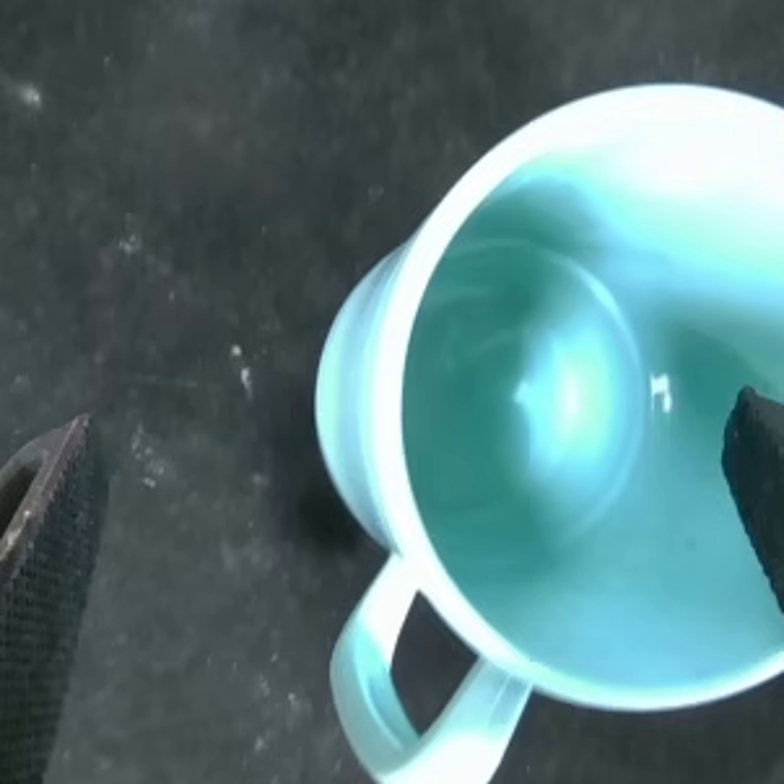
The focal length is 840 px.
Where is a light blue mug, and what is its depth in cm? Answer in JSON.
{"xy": [660, 260], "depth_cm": 14.6}
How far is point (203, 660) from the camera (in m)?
0.19
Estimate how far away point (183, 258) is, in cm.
18.7
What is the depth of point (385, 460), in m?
0.10
